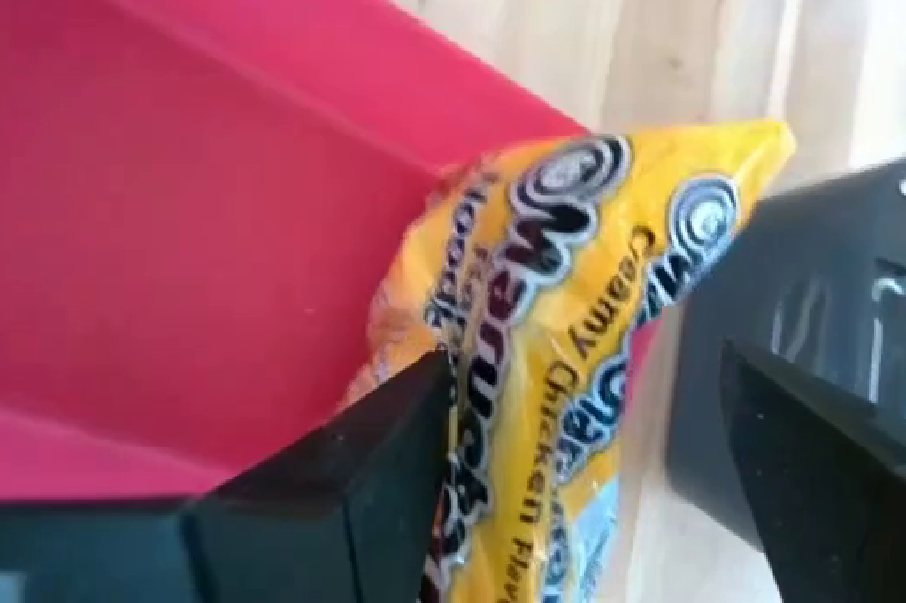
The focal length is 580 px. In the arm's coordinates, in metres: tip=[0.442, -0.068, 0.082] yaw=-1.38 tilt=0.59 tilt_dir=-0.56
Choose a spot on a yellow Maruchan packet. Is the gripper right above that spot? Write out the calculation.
Yellow Maruchan packet: pixel (574, 232)
Going straight down, the gripper lands at: (573, 384)
Error right in the picture ≈ -0.011 m
Error up in the picture ≈ 0.026 m
Picture right, in the arm's axes = (cos(yaw), sin(yaw)) = (cos(-1.38), sin(-1.38)) = (0.190, -0.982)
Picture up, in the arm's axes = (-sin(yaw), cos(yaw)) = (0.982, 0.190)
Move = error right × picture right + error up × picture up = -0.011 × (0.190, -0.982) + 0.026 × (0.982, 0.190) = (0.023, 0.016) m
Target = tip + move = (0.442, -0.068) + (0.023, 0.016) = (0.465, -0.052) m
Length of the move = √(0.023² + 0.016²) = 0.028 m
Lined up (within 0.02 m)? 0.028 ≥ 0.02, so no
